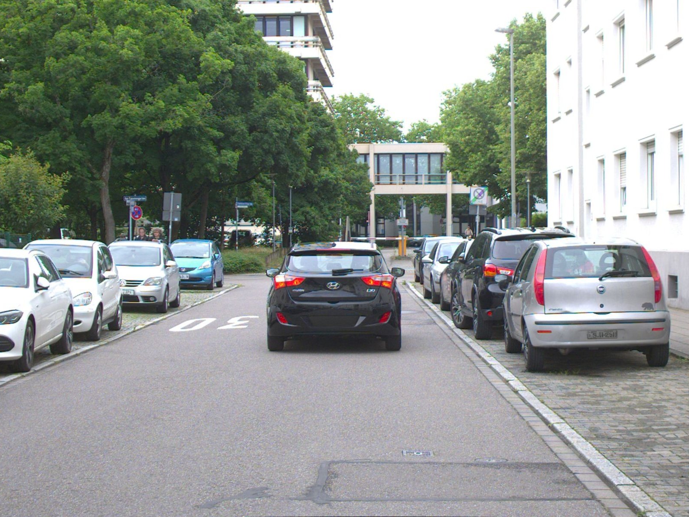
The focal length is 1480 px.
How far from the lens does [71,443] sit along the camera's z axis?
37.6 ft

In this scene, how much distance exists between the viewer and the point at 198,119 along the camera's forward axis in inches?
2467

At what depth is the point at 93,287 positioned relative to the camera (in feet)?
77.8

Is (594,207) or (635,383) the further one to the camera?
(594,207)

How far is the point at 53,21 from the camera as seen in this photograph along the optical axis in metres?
60.2

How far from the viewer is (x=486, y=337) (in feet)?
74.4

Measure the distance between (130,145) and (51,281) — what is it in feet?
172

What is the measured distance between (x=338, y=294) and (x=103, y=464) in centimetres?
855

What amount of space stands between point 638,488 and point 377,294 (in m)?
9.86

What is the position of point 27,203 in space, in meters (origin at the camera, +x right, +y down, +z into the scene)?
(-9.41, -1.61, 43.96)

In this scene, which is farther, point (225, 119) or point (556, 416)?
point (225, 119)

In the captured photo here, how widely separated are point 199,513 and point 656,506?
8.47ft

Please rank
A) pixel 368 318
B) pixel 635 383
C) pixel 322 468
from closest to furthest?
1. pixel 322 468
2. pixel 635 383
3. pixel 368 318

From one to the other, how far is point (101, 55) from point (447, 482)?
52929mm

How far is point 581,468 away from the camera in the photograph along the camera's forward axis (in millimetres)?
9893

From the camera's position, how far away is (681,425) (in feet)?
39.1

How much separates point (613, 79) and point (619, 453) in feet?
90.5

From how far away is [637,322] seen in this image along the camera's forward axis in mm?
16054

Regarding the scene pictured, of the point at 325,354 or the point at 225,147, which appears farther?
the point at 225,147

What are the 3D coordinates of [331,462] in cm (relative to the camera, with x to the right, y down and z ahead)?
(-9, 139, 1013)

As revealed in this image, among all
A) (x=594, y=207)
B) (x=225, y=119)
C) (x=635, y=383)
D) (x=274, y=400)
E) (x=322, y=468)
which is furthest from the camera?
(x=225, y=119)

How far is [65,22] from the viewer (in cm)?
5894

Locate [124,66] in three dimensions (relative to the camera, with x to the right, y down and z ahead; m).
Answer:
(-9.15, -7.91, 61.40)
